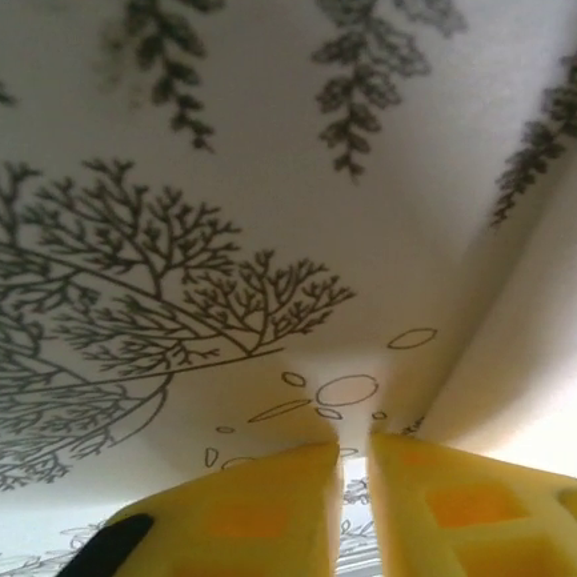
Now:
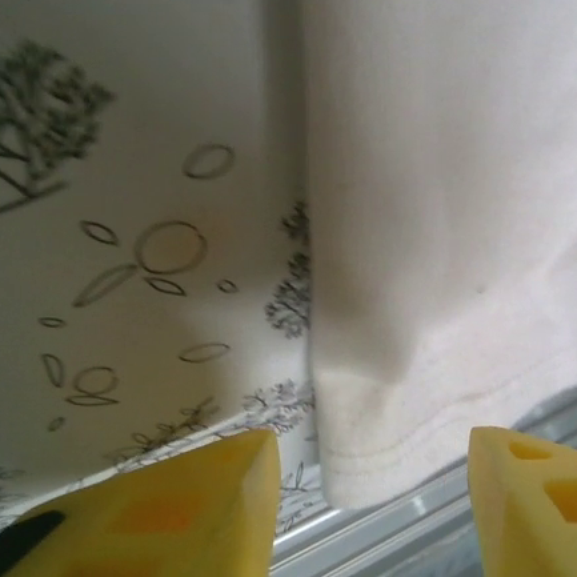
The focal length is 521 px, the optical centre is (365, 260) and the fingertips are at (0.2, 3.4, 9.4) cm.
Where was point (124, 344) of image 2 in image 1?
[274, 445]
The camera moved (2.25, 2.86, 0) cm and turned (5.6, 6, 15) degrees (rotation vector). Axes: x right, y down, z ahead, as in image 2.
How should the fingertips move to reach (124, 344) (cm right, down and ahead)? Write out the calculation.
In image 1: (274, 445)
Lens distortion: small
Without the rotation = (274, 445) rotated by (-5.6, -6, -15) degrees = (274, 535)
Disparity in y = 535 - 344 = 191 px
Pixels from centre = 535 - 260 = 275 px
Depth = (focal length · move down - pixels from centre · move ahead) / disparity = (521 · 2.86 - 275 · 0) / 191 = (1490.06 - 0) / 191 = 1490.06 / 191 = 7.8 cm
Right of the camera = (x - centre x) · depth / focal length = (124 - 365) · 7.8 / 521 = -3.6 cm
Down from the camera = (y - centre y) · depth / focal length = (344 - 260) · 7.8 / 521 = 1.3 cm
From the fingertips = (right, down, depth) - fingertips = (-3.6, 1.3, 7.8) - (0.2, 3.4, 9.4) = (-3.8, -2.1, -1.6) cm
Between the fingers? no
